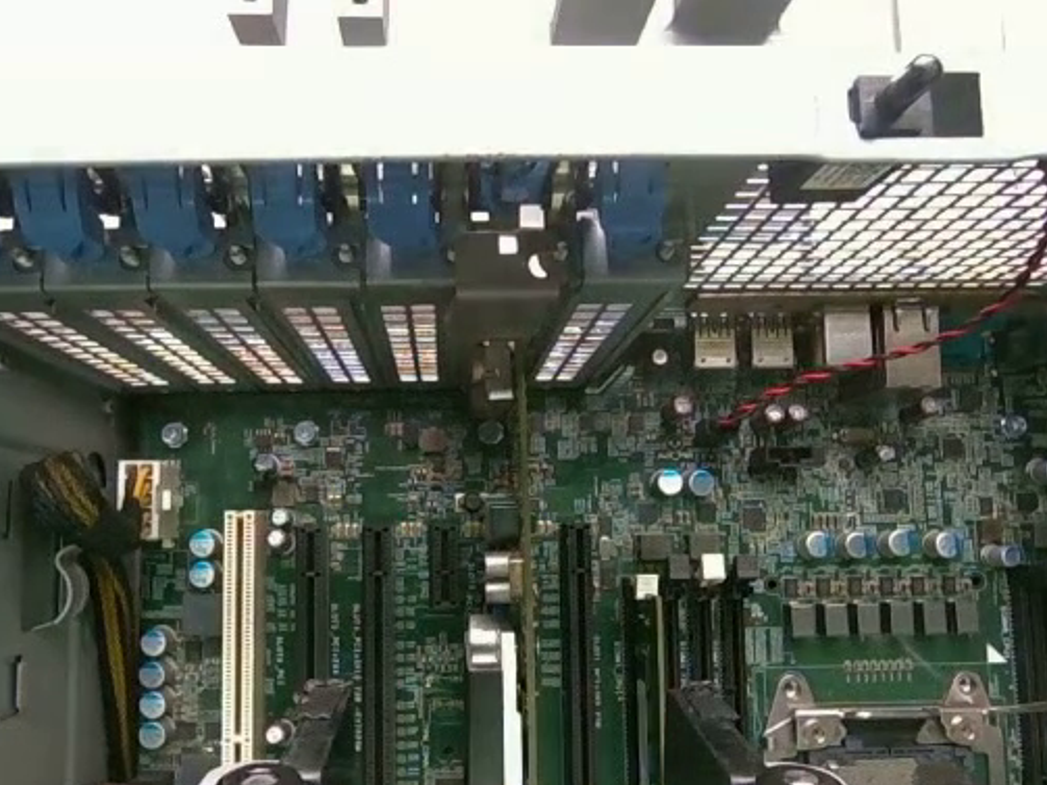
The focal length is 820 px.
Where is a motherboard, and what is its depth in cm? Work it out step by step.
Pixel: (812, 559)
Edge pixels: (142, 629), (1010, 619)
Size in the image = √((1010 − 142)² + (629 − 619)²) = 868 px
Physical size ≈ 27.5 cm
Distance = focal length × physical size / size in the image = 820 × 27.5 / 868 = 26.0 cm
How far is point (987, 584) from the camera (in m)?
0.26
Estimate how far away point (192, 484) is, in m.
0.26
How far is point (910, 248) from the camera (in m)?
0.20
